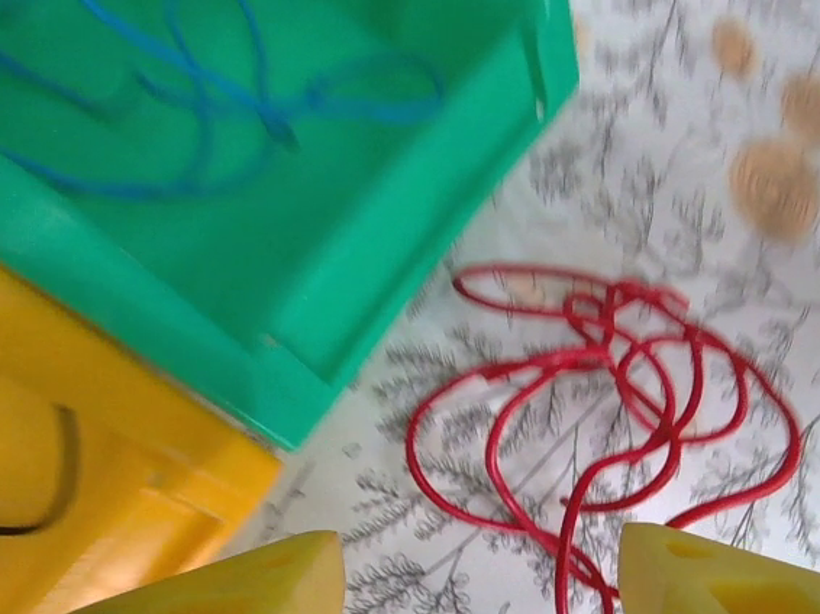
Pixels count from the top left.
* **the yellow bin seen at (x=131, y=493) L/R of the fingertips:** Left.
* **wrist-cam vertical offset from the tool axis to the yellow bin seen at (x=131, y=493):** Up 1 cm.
